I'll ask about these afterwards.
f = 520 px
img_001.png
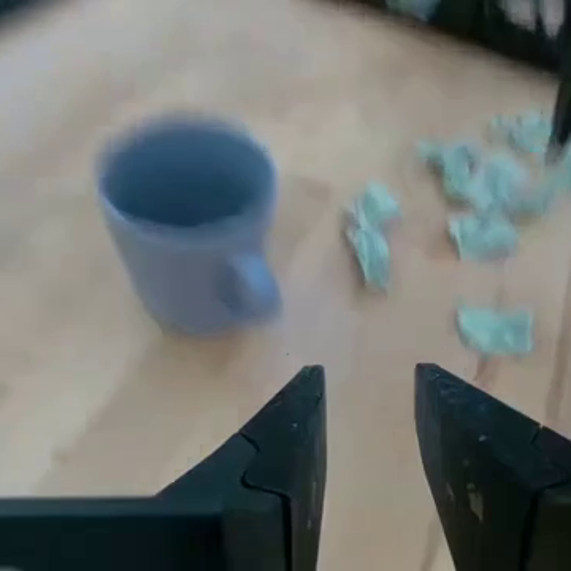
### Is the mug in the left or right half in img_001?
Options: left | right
left

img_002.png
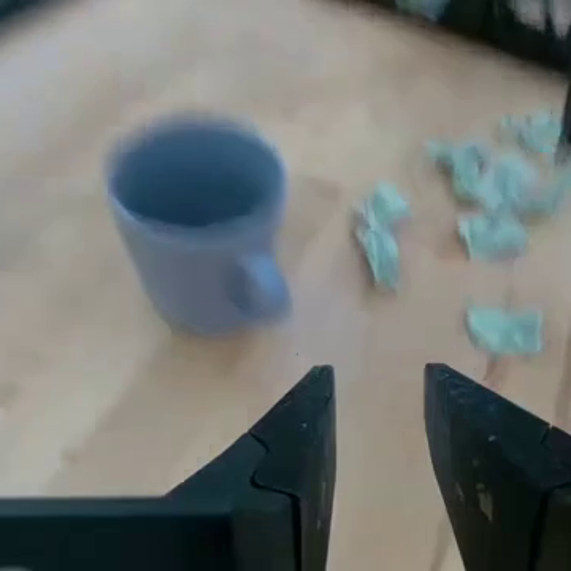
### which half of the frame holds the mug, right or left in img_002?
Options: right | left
left

